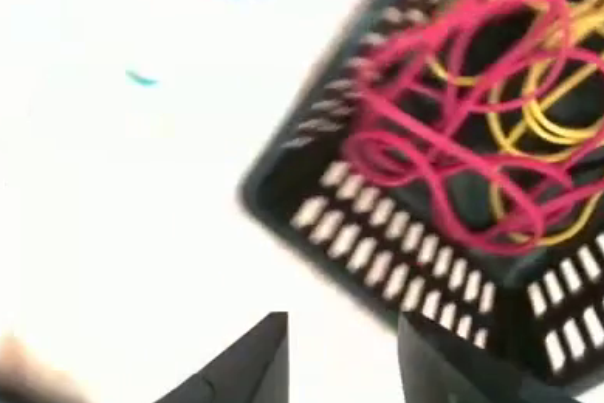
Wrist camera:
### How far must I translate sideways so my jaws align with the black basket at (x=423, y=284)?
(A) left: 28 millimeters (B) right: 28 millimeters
(B) right: 28 millimeters

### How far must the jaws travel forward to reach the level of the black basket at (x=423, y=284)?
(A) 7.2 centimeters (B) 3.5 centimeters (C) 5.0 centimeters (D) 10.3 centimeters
(C) 5.0 centimeters

